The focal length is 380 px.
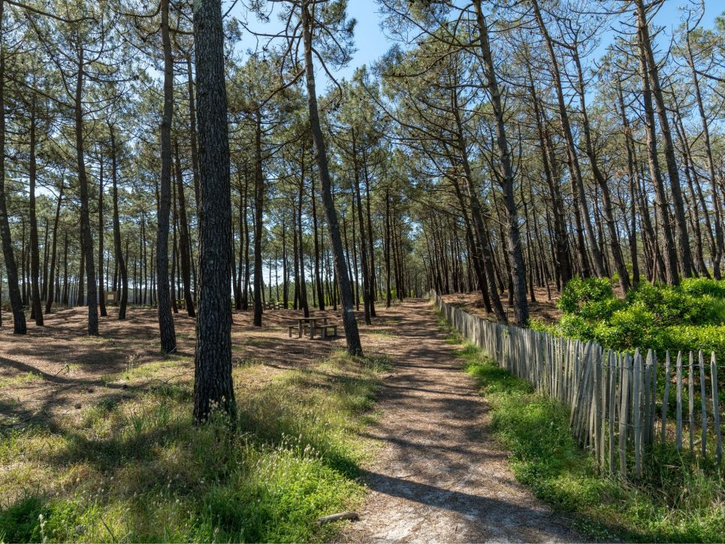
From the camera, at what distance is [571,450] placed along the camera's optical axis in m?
4.40

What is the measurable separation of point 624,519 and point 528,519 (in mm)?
761

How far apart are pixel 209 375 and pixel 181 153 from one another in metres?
17.6

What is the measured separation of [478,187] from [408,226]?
39.9 feet

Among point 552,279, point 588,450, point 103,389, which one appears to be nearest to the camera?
point 588,450

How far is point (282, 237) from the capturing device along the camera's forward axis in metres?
36.0

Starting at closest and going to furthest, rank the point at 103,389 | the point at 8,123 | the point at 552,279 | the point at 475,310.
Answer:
the point at 103,389 → the point at 8,123 → the point at 475,310 → the point at 552,279

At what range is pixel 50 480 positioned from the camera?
3.46 meters

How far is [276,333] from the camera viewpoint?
15.8m

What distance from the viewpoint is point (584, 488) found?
3613 millimetres

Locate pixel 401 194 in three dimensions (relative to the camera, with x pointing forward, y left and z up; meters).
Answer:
(24.31, -2.51, 4.96)

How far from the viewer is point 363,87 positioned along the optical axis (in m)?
15.2

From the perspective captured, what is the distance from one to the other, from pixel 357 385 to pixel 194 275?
3003 centimetres

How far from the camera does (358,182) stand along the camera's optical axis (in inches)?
790

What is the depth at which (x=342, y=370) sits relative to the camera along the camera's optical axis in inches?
357

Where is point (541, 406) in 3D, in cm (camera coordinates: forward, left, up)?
(574, -271, -203)

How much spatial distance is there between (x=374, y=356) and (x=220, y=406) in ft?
21.4

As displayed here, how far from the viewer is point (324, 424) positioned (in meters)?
5.29

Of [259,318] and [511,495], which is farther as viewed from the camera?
[259,318]

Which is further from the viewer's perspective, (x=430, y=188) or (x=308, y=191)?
(x=308, y=191)

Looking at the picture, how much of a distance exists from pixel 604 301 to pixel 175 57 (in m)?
15.3

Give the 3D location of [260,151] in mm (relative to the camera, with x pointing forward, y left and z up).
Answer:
(15517, 4211, 4969)
